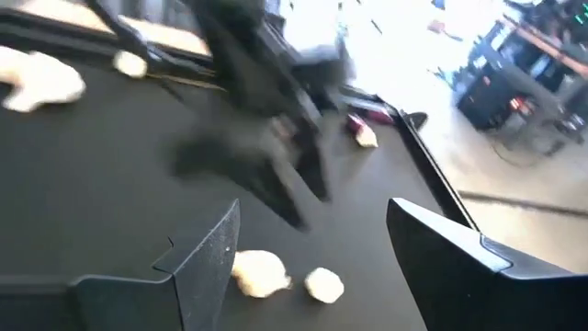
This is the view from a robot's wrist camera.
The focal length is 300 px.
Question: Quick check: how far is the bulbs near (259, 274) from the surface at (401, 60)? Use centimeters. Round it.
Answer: around 373 centimeters

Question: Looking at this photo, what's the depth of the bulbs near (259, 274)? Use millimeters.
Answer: around 294 millimeters

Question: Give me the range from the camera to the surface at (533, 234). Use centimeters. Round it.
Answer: around 202 centimeters

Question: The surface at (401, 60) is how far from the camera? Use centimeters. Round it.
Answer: around 351 centimeters

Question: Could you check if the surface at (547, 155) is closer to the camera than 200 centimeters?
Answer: no

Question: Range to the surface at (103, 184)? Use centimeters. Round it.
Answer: around 33 centimeters

